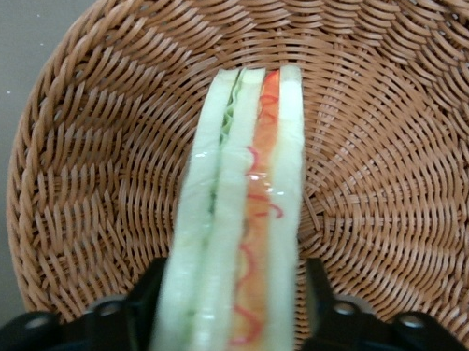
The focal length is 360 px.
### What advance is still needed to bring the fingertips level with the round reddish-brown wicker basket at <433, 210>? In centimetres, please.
5.6 centimeters.

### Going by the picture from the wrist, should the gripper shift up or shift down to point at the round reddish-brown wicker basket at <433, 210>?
Up.

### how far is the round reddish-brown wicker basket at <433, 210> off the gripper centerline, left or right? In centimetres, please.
11.3 centimeters to the right.

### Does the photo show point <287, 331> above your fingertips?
No.

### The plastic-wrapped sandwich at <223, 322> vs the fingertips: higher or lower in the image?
Lower.

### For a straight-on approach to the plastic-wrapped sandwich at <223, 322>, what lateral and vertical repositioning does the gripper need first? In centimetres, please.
0.4 centimeters to the left and 0.1 centimeters down.

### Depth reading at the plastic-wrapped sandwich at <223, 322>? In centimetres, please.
12.9 centimeters.

